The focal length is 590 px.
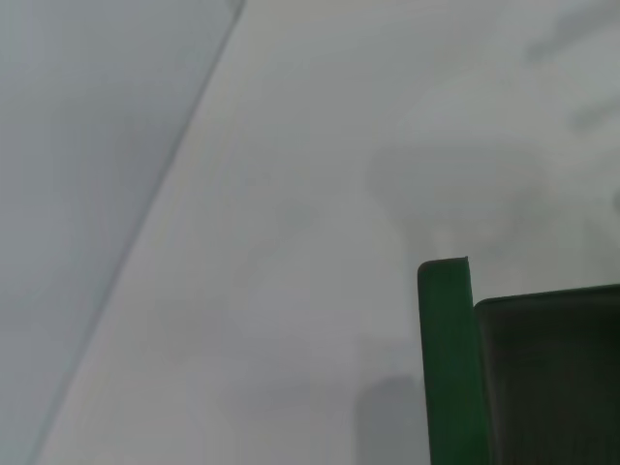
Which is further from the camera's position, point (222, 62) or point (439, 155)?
point (222, 62)

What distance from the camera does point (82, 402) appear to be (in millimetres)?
399

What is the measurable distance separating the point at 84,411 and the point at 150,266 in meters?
0.107

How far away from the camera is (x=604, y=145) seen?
0.359 m

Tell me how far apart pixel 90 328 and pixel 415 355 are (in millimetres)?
230

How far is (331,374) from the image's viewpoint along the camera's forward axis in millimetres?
348

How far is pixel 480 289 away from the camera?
1.128 feet

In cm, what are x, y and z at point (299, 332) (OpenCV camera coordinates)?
(-0.2, 6.1, 36.9)

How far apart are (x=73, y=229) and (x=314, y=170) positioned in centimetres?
17.2

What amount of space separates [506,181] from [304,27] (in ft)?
0.759

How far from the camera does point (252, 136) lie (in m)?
0.469

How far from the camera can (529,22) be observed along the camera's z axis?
424mm

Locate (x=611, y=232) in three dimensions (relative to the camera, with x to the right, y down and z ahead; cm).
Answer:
(17.2, -0.2, 33.3)

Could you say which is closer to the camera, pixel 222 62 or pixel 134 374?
pixel 134 374

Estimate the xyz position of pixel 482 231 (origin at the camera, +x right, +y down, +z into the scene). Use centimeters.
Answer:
(10.9, -0.3, 35.9)

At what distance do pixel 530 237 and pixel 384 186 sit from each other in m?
0.100

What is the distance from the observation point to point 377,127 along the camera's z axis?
431 mm

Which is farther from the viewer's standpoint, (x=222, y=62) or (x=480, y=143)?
(x=222, y=62)

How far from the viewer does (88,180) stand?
0.405 meters

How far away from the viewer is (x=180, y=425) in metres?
0.367

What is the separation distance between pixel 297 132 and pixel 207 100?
9.6cm
